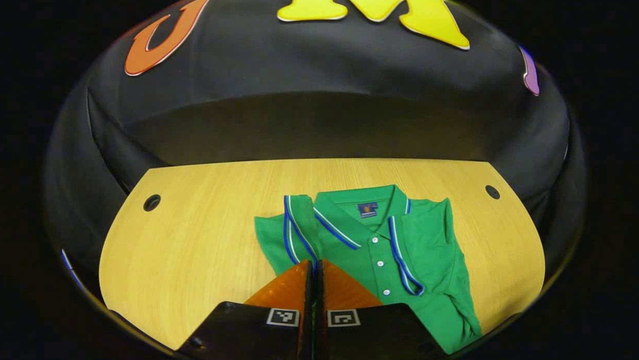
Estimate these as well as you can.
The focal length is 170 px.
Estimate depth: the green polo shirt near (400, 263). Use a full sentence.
The distance between the camera and the green polo shirt near (400, 263) comes out to 0.18 meters.
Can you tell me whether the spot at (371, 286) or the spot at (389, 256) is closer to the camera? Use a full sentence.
Of the spot at (371, 286) and the spot at (389, 256), the shallower in depth is the spot at (371, 286).
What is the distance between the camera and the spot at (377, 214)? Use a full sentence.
The spot at (377, 214) lies at roughly 0.24 meters from the camera.
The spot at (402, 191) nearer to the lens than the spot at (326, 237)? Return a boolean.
false
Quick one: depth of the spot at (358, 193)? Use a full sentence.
The spot at (358, 193) lies at roughly 0.27 meters from the camera.
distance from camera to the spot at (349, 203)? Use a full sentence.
The distance between the lens and the spot at (349, 203) is 0.26 meters.
